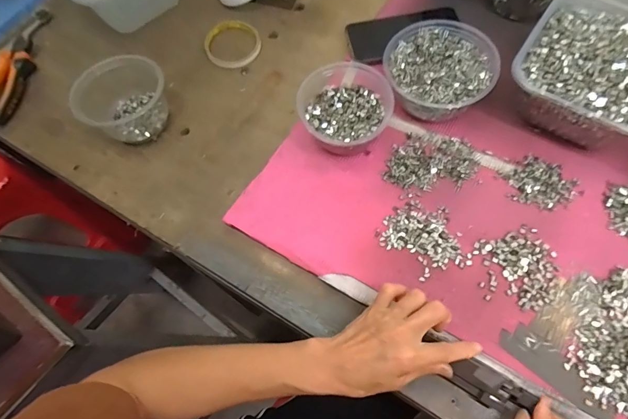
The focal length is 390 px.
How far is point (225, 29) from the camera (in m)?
0.587
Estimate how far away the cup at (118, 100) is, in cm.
51.8
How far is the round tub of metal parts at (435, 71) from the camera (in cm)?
50.3
